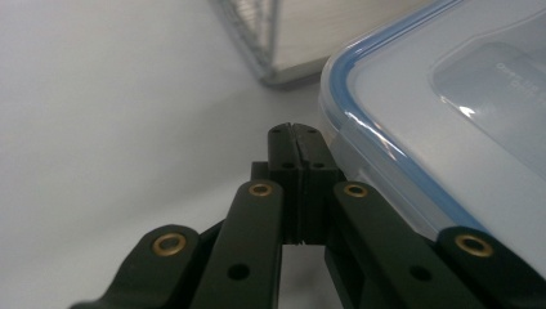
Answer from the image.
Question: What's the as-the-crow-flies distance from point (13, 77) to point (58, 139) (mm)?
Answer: That's roughly 52 mm.

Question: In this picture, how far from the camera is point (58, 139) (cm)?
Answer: Somewhere near 13.3 cm.

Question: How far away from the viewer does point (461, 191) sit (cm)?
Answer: I'd estimate 12.2 cm.

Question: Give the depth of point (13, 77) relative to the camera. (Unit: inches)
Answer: About 5.8 in.

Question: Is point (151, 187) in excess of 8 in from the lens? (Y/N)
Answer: N

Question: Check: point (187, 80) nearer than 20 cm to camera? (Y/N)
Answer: Y

